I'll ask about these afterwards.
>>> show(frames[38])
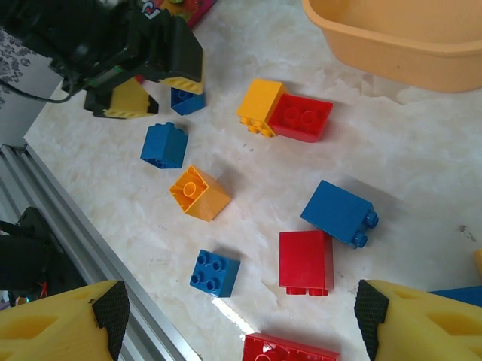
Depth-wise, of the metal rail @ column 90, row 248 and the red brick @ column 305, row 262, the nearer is the red brick.
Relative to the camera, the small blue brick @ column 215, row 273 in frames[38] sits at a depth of 244 mm.
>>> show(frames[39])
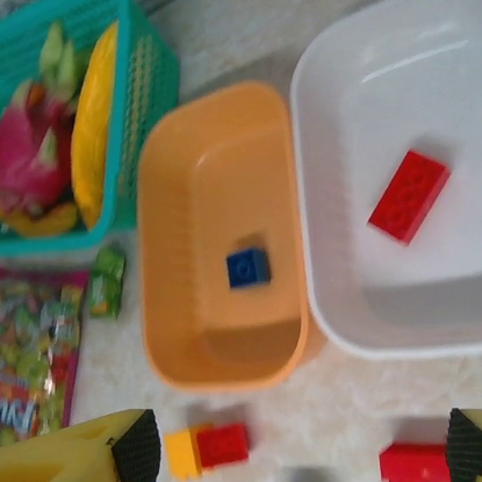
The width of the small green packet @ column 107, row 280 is 36 mm.
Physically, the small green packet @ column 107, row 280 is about 81 mm in length.
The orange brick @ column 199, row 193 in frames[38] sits 254 mm from the camera.
